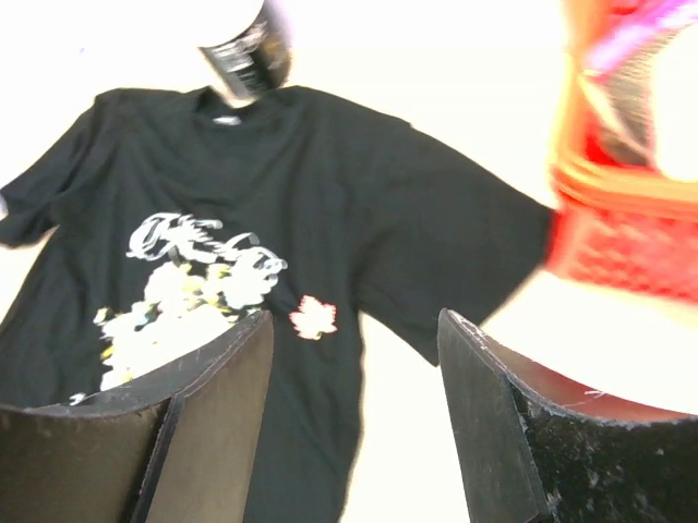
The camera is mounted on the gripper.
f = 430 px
<question>From where this photo was taken, how far away is point (457,83)? Reply in plain English.</question>
<answer>The distance from the camera to point (457,83) comes out to 50.3 cm.</answer>
<question>depth from camera for point (63,231)
Reply in plain English.</question>
<answer>The depth at point (63,231) is 57.2 cm.</answer>
<question>Is point (366,491) nearer the camera than point (434,158), or is it the reverse? Reply in plain English.</question>
<answer>Measured from the camera, the closer of point (366,491) and point (434,158) is point (366,491).</answer>
<question>Check if point (392,460) is closer to camera than point (136,491). Write 1 for yes and 0 for no.</question>
<answer>0</answer>
